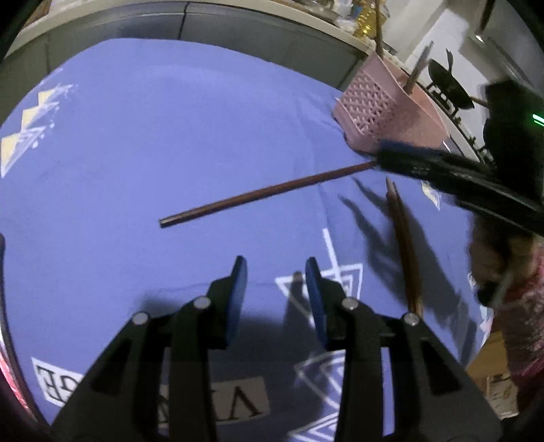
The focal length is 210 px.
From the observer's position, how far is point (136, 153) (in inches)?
5.02

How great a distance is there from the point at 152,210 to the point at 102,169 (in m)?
0.056

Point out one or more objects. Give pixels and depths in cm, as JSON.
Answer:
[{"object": "blue cloth", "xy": [136, 136], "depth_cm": 13.3}]

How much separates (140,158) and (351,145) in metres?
0.232

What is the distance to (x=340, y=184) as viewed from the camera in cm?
20.3

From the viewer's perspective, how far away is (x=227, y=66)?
0.778 feet

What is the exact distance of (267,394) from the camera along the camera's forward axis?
9.4 centimetres

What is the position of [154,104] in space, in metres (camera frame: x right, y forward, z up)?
(-0.114, 0.154, 0.103)

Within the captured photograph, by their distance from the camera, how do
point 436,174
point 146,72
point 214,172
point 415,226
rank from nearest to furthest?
point 436,174 → point 214,172 → point 146,72 → point 415,226

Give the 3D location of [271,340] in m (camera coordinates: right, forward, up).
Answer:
(-0.002, 0.113, -0.078)

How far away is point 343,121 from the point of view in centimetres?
25.1

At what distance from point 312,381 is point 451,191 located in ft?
0.514

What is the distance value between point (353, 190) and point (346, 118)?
10.9 centimetres

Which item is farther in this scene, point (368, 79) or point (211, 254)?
point (368, 79)

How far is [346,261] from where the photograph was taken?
0.532 feet

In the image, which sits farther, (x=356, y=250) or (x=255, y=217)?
(x=356, y=250)

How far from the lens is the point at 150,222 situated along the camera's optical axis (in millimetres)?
114

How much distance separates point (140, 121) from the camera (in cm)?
14.0
